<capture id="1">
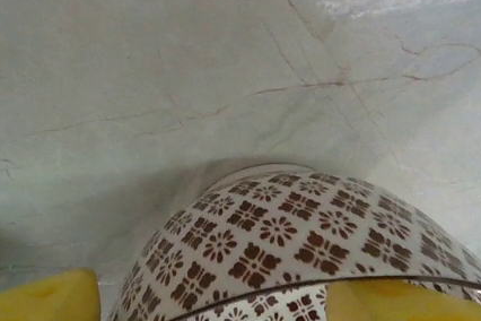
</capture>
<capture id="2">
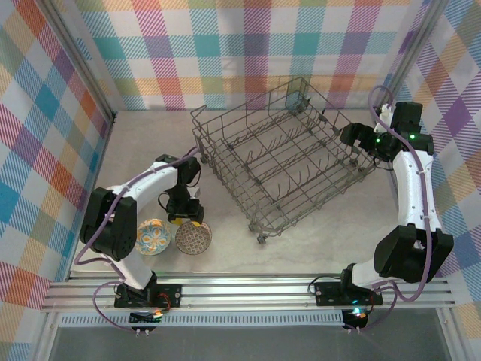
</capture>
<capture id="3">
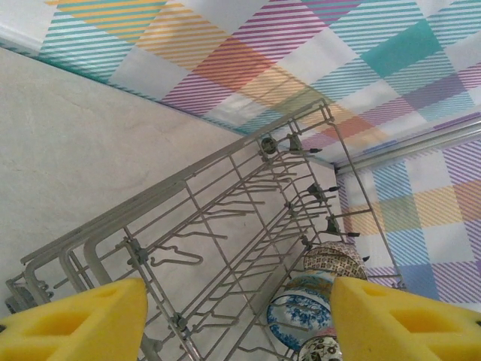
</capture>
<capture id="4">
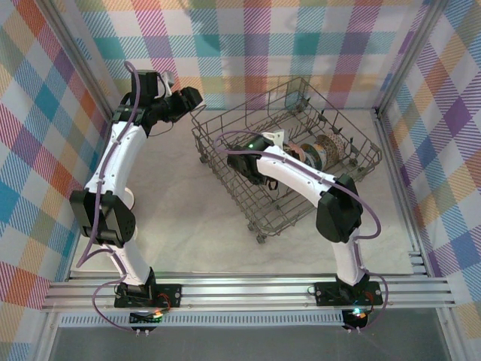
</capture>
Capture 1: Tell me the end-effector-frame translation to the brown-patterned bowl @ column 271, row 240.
Right by 11 mm, up by 15 mm and back by 2 mm.

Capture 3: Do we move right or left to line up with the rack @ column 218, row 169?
Left.

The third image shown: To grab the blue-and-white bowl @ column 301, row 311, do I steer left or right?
Right.

